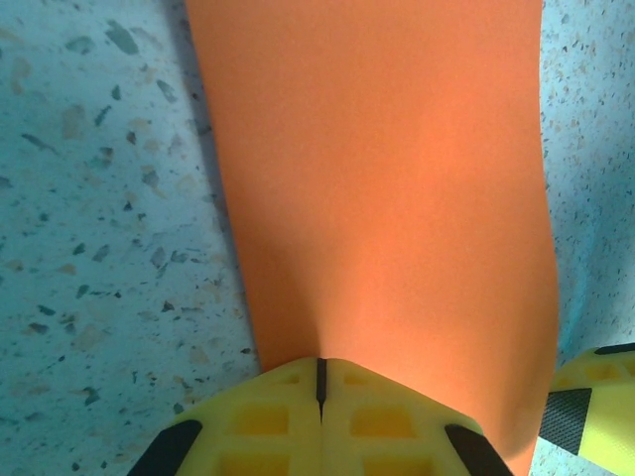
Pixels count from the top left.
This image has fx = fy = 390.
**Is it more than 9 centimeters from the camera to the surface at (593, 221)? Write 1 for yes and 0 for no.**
1

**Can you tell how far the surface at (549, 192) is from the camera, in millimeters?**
It's about 131 millimeters away.

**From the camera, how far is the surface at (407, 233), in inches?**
Close to 3.9 inches.

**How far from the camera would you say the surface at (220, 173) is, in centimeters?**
Around 7.2 centimeters.

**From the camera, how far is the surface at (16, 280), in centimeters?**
5.9 centimeters.

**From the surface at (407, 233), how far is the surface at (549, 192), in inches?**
The distance is about 2.6 inches.

